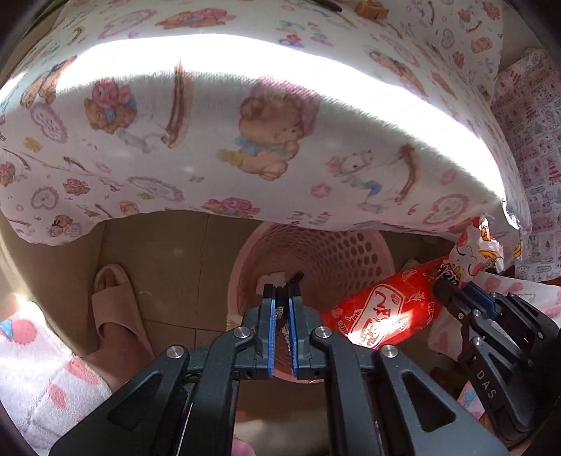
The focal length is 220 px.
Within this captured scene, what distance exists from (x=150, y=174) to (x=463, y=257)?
0.202 meters

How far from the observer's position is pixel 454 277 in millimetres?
120

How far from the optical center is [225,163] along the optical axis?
78mm

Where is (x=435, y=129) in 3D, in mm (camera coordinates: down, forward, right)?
(-46, 68, 69)

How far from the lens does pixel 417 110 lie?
0.218 ft

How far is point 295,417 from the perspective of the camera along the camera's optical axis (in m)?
0.400

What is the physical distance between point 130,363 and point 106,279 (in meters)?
0.182

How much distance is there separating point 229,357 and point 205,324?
1.327 ft

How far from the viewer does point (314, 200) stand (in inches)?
4.07

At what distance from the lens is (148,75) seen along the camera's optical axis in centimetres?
4.2

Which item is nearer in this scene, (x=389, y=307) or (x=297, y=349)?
(x=297, y=349)

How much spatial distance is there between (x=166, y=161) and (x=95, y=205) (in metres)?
0.178

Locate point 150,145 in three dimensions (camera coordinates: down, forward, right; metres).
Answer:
(-0.033, 0.065, -0.048)

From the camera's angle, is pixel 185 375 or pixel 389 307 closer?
pixel 185 375

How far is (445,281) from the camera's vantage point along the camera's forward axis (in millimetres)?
124

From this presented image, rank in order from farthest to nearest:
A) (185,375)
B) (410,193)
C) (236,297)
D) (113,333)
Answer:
1. (113,333)
2. (236,297)
3. (410,193)
4. (185,375)

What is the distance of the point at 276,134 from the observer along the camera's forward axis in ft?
0.214

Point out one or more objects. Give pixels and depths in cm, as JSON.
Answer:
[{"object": "red snack bag", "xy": [379, 312], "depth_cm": 13.6}, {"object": "pink perforated basket", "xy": [337, 260], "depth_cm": 40.1}]
